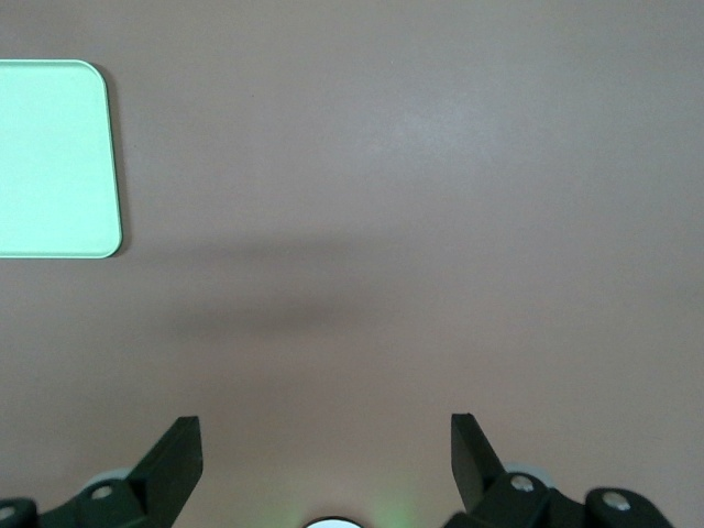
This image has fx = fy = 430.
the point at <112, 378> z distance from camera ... 657 mm.
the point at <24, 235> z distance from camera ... 612 mm.
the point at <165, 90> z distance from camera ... 566 mm.
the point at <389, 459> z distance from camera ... 671 mm.
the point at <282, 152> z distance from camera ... 579 mm.
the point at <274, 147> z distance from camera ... 578 mm.
